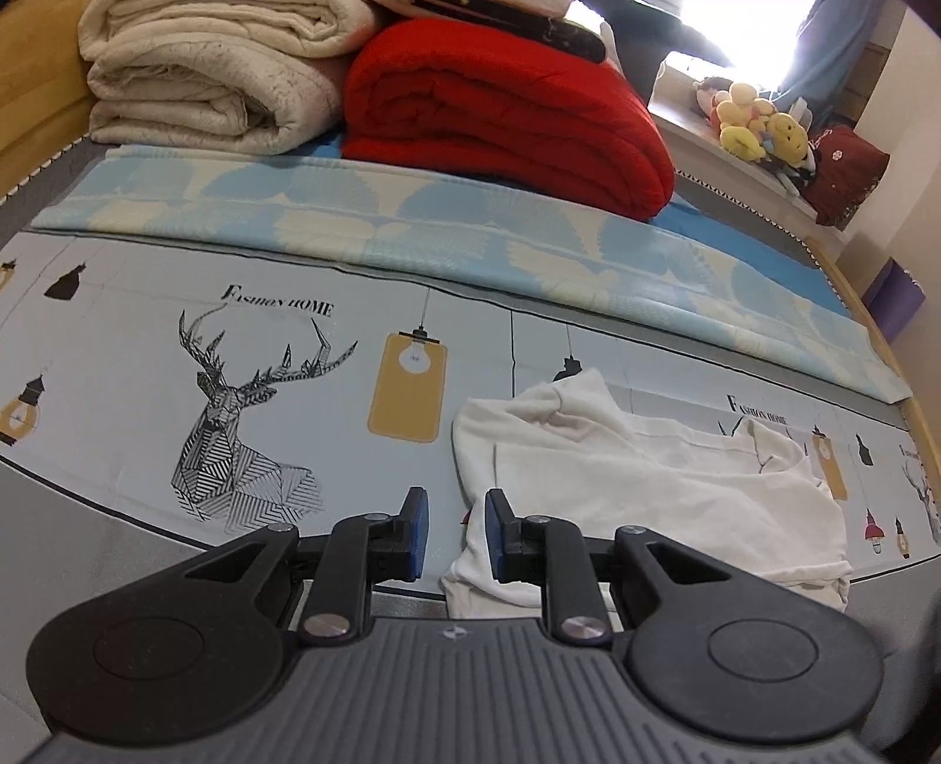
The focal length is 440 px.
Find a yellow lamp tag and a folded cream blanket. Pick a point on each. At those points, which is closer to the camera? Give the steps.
Yellow lamp tag: at (407, 387), depth: about 38.5 cm
Folded cream blanket: at (206, 93), depth: about 49.6 cm
Compare the depths: 38.5 < 49.6
Closer: yellow lamp tag
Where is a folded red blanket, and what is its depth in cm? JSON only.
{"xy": [506, 128], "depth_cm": 57.3}
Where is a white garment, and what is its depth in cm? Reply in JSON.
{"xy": [647, 500], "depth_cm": 35.1}
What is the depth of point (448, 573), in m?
0.289
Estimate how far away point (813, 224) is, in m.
1.022
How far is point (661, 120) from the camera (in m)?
0.920
